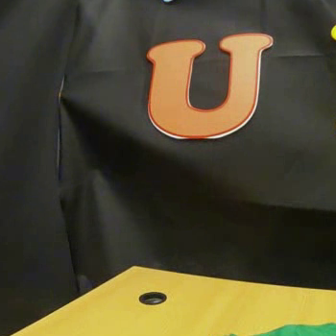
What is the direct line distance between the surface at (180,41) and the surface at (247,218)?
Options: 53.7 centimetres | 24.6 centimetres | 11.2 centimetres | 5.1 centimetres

53.7 centimetres

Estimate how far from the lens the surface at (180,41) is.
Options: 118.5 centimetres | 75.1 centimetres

75.1 centimetres

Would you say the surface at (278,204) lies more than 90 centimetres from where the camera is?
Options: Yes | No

No

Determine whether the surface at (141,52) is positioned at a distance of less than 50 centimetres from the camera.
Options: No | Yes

No

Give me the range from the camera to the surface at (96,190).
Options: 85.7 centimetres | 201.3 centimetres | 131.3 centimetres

85.7 centimetres

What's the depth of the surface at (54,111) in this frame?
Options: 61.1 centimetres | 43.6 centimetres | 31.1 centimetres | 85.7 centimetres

85.7 centimetres

